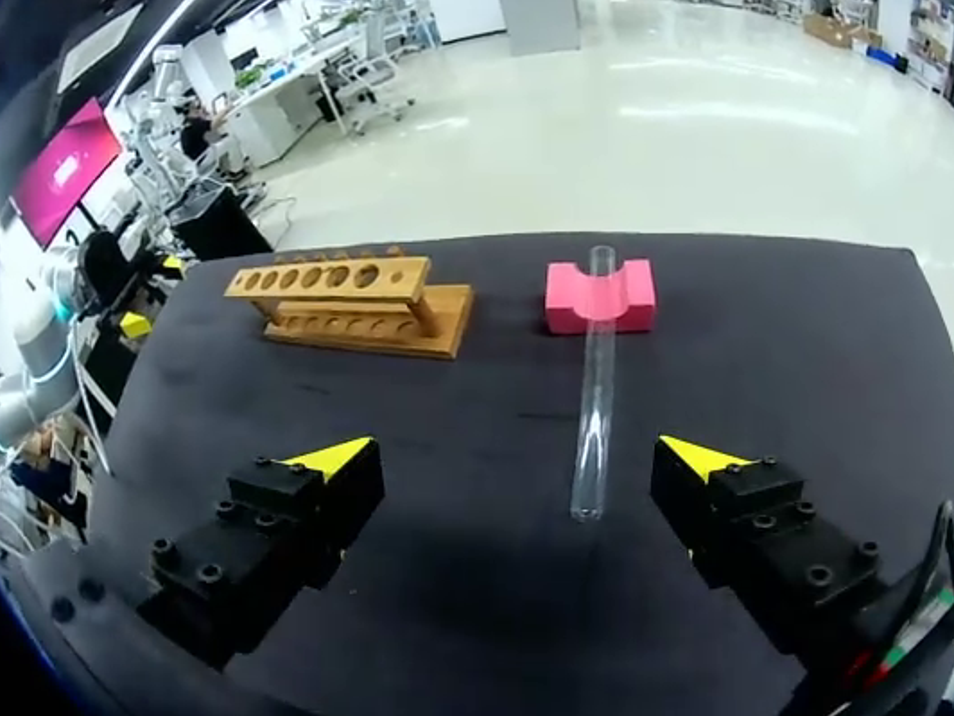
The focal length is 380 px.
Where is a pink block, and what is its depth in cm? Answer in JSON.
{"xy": [580, 296], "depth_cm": 28.0}
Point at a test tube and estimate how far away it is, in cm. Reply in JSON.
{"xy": [589, 492], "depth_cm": 22.2}
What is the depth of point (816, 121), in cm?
182.5
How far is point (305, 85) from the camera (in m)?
2.929
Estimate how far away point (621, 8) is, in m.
3.956
